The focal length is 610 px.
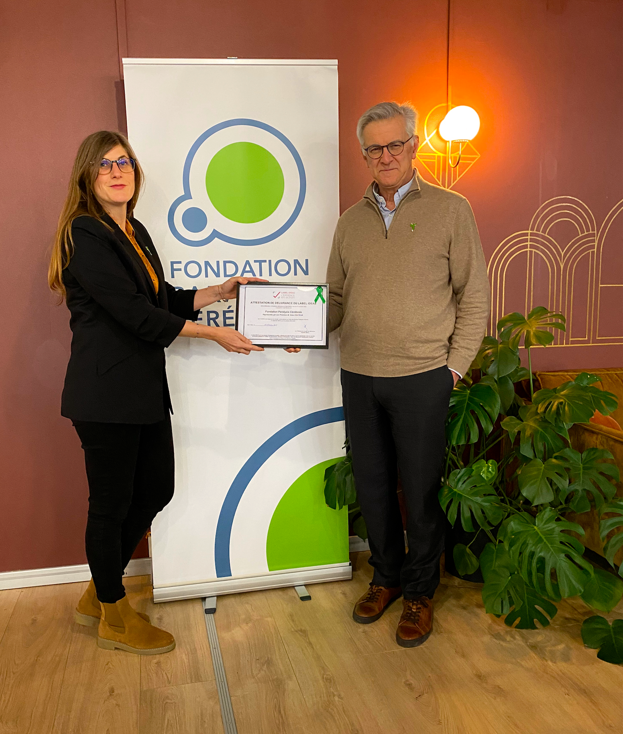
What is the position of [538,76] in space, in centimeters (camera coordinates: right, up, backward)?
(112, 143, -302)

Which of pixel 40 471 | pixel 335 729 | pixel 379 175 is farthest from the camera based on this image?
pixel 40 471

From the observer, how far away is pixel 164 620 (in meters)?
2.51

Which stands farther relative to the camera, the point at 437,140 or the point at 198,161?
the point at 437,140

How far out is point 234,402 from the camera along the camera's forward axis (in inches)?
102

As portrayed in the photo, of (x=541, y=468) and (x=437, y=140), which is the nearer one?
(x=541, y=468)

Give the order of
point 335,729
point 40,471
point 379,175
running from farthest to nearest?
point 40,471 → point 379,175 → point 335,729

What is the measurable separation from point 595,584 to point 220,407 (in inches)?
62.2

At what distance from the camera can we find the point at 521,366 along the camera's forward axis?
3133mm

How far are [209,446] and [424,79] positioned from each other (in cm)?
197

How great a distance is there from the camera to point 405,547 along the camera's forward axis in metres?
3.01

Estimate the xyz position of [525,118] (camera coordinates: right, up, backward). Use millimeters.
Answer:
(1060, 1231, -3039)

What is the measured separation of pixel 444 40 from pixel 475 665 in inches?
106

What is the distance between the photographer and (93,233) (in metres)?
2.01

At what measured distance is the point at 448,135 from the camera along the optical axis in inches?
113

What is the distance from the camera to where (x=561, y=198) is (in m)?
3.13

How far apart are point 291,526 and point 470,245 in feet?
4.67

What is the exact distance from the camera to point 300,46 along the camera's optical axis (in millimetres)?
2736

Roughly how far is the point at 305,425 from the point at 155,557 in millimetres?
851

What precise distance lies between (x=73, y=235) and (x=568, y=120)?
246cm

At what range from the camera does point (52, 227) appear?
2.64 m

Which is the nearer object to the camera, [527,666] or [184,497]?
[527,666]

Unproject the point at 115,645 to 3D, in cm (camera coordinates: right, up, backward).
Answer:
(-73, -104, -229)
